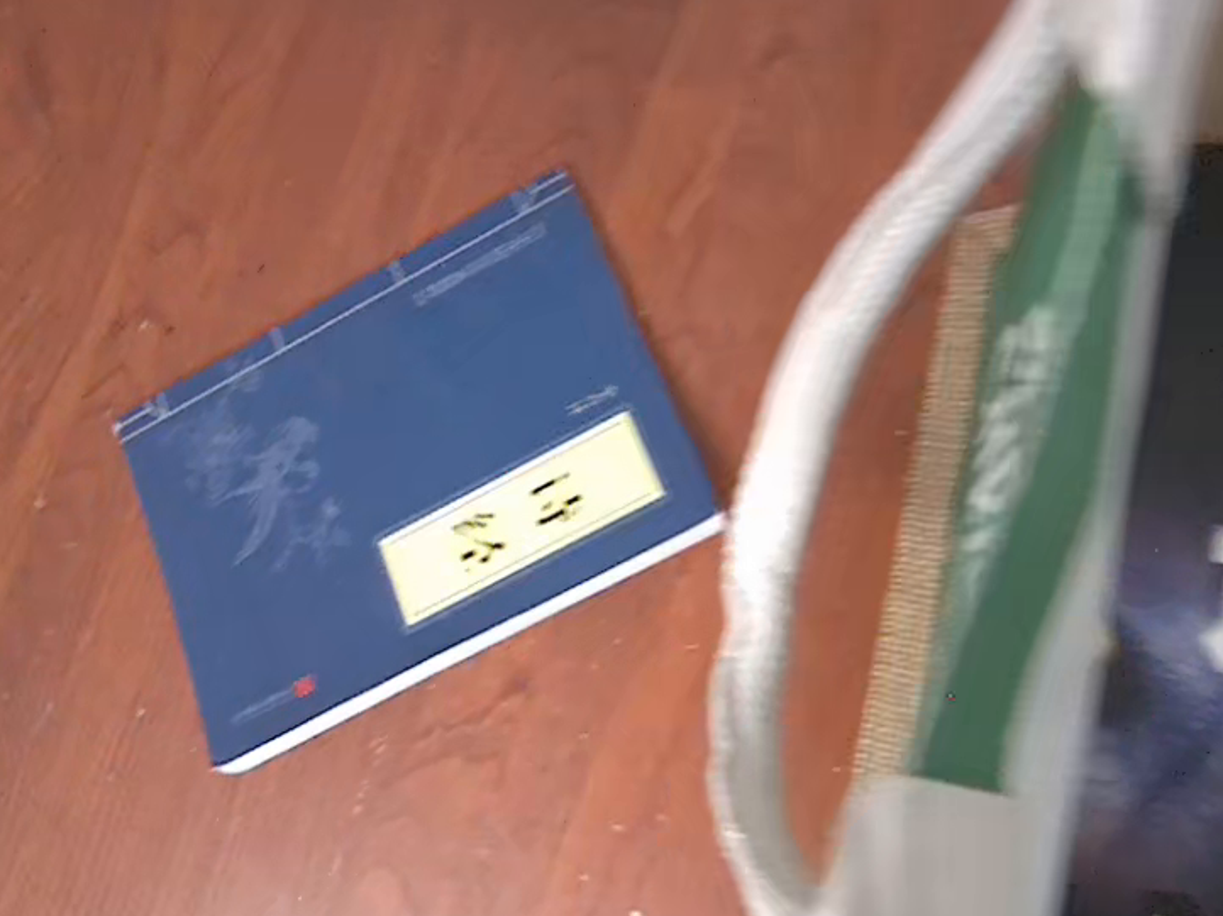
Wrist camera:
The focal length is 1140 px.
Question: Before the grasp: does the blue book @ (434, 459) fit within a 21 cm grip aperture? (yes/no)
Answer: Yes

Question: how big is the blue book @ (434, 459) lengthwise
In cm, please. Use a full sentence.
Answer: The real-world length of the blue book @ (434, 459) comes to approximately 18.5 cm.

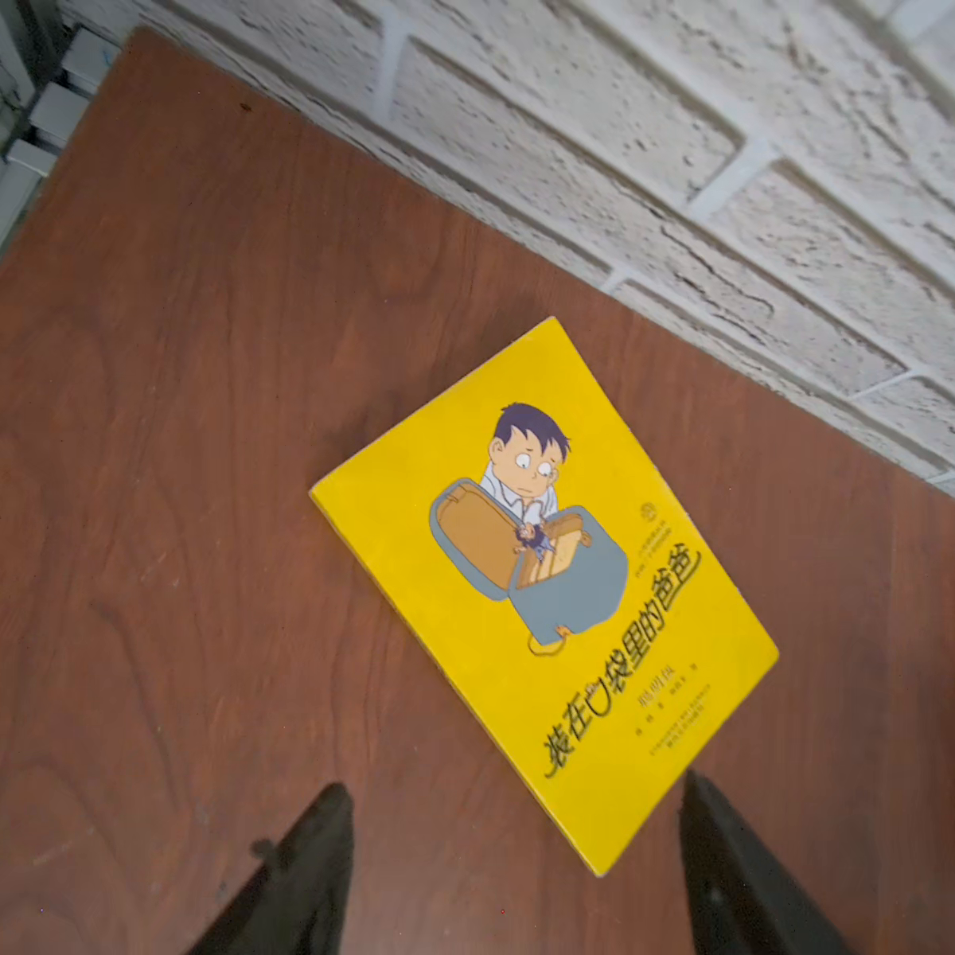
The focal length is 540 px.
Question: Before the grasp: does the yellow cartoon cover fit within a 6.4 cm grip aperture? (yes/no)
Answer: No

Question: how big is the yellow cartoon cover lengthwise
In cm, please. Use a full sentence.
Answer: The real-world length of the yellow cartoon cover comes to approximately 21.7 cm.

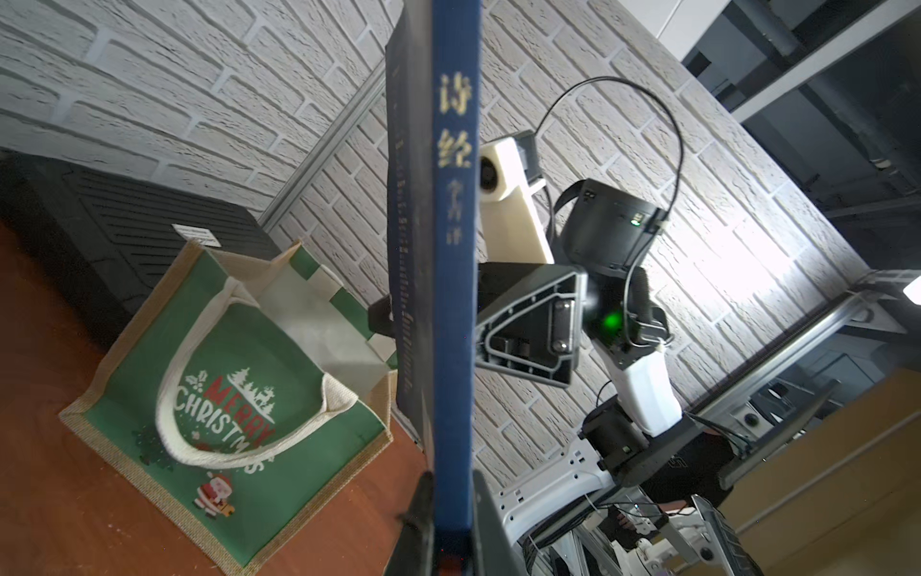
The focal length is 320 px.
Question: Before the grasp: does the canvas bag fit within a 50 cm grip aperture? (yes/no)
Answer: Yes

